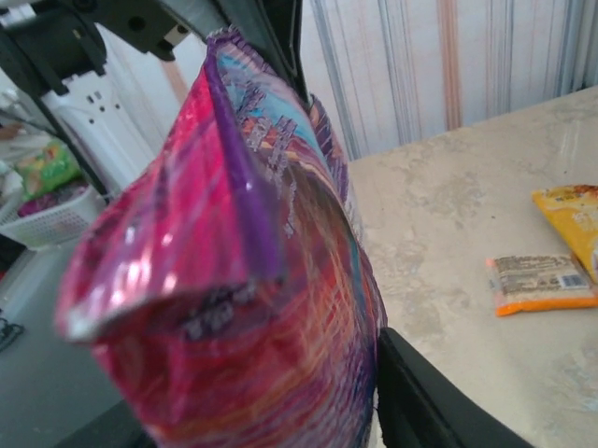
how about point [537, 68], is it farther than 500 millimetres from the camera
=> yes
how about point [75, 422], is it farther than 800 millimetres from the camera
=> no
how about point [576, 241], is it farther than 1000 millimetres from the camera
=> no
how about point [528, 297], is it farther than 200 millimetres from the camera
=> yes
